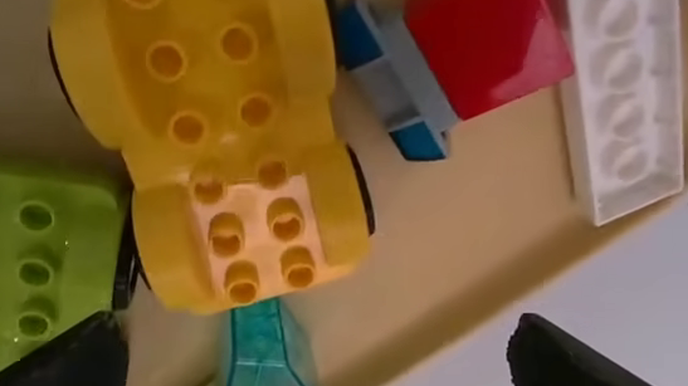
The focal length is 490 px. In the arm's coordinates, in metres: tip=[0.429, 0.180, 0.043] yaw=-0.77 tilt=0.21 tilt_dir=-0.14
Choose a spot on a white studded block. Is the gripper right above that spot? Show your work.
White studded block: at (634, 45)
Spot straight below the gripper: (290, 247)
Gap right in the picture ≈ 0.098 m
Gap up in the picture ≈ 0.050 m
Picture right, in the arm's axes = (cos(yaw), sin(yaw)) = (cos(-0.77), sin(-0.77)) = (0.718, -0.696)
Picture up, in the arm's axes = (-sin(yaw), cos(yaw)) = (0.696, 0.718)
Move = gap right · picture right + gap up · picture up = 0.098 · (0.718, -0.696) + 0.050 · (0.696, 0.718) = (0.105, -0.032) m
New position = tip + move = (0.429, 0.180) + (0.105, -0.032) = (0.534, 0.148) m
Distance to move = √(0.105² + (-0.032)²) = 0.110 m
Lined up (within 0.02 m)? 0.110 ≥ 0.02, so no
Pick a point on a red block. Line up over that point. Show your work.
Red block: at (483, 23)
Spot straight below the gripper: (290, 247)
Gap right in the picture ≈ 0.046 m
Gap up in the picture ≈ 0.057 m
Picture right, in the arm's axes = (cos(yaw), sin(yaw)) = (cos(-0.77), sin(-0.77)) = (0.718, -0.696)
Picture up, in the arm's axes = (-sin(yaw), cos(yaw)) = (0.696, 0.718)
Move = gap right · picture right + gap up · picture up = 0.046 · (0.718, -0.696) + 0.057 · (0.696, 0.718) = (0.073, 0.009) m
New position = tip + move = (0.429, 0.180) + (0.073, 0.009) = (0.502, 0.189) m
Distance to move = √(0.073² + 0.009²) = 0.074 m
Lined up before the move (within 0.02 m)? 0.074 ≥ 0.02, so no
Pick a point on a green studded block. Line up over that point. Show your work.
Green studded block: at (5, 259)
Spot straight below the gripper: (290, 247)
Gap right in the picture ≈ -0.071 m
Gap up in the picture ≈ 0.003 m
Picture right, in the arm's axes = (cos(yaw), sin(yaw)) = (cos(-0.77), sin(-0.77)) = (0.718, -0.696)
Picture up, in the arm's axes = (-sin(yaw), cos(yaw)) = (0.696, 0.718)
Move = gap right · picture right + gap up · picture up = -0.071 · (0.718, -0.696) + 0.003 · (0.696, 0.718) = (-0.049, 0.052) m
New position = tip + move = (0.429, 0.180) + (-0.049, 0.052) = (0.380, 0.232) m
Distance to move = √((-0.049)² + 0.052²) = 0.071 m
Lined up before the move (within 0.02 m)? 0.071 ≥ 0.02, so no
